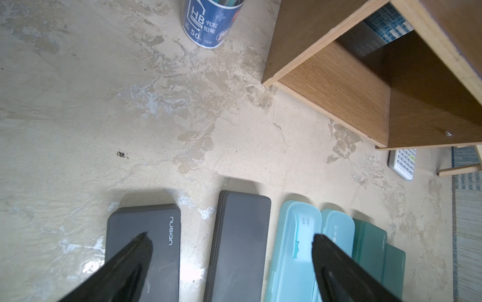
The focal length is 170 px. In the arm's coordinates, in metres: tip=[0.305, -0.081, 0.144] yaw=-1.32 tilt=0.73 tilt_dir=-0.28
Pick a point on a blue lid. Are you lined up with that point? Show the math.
Blue lid: pixel (292, 281)
Spot straight below the gripper: (190, 203)
Offset right in the image ≈ 0.143 m
Offset up in the image ≈ -0.108 m
Image right, in the arm's axes = (cos(yaw), sin(yaw)) = (cos(-1.32), sin(-1.32)) = (0.248, -0.969)
Image up, in the arm's axes = (-sin(yaw), cos(yaw)) = (0.969, 0.248)
Move = offset right · image right + offset up · image up = 0.143 · (0.248, -0.969) + (-0.108) · (0.969, 0.248) = (-0.069, -0.165) m
Target = tip + move = (0.305, -0.081) + (-0.069, -0.165) = (0.236, -0.246) m
Distance to move = √((-0.069)² + (-0.165)²) = 0.179 m
Lined up (within 0.02 m)? 0.179 ≥ 0.02, so no
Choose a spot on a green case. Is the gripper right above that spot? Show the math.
Green case: pixel (394, 271)
Spot straight below the gripper: (190, 203)
Offset right in the image ≈ 0.385 m
Offset up in the image ≈ -0.140 m
Image right, in the arm's axes = (cos(yaw), sin(yaw)) = (cos(-1.32), sin(-1.32)) = (0.248, -0.969)
Image up, in the arm's axes = (-sin(yaw), cos(yaw)) = (0.969, 0.248)
Move = offset right · image right + offset up · image up = 0.385 · (0.248, -0.969) + (-0.140) · (0.969, 0.248) = (-0.040, -0.408) m
Target = tip + move = (0.305, -0.081) + (-0.040, -0.408) = (0.265, -0.489) m
Distance to move = √((-0.040)² + (-0.408)²) = 0.410 m
Lined up (within 0.02 m)? 0.410 ≥ 0.02, so no
